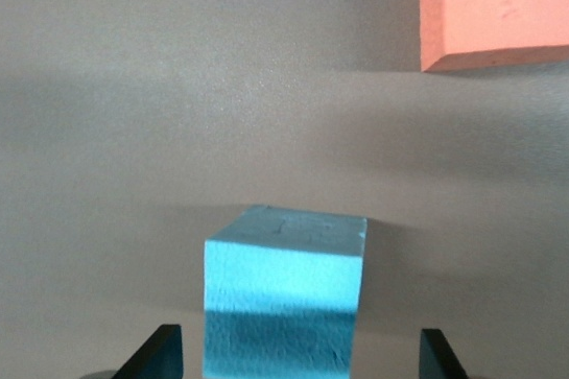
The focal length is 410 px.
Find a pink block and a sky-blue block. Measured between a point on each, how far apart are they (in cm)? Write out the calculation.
Pink block: pixel (503, 3), depth: about 12.6 cm
Sky-blue block: pixel (283, 267), depth: about 14.6 cm
Gap in the image plane: about 11.2 cm
Depth gap = 14.6 - 12.6 = 2.0 cm
Total distance = sqrt(gap in the image plane^2 + depth gap^2) = sqrt(11.2^2 + 2.0^2) = 11.4 cm
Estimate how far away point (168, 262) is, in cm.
21.8
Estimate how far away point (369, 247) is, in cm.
20.7
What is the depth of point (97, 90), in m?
0.202
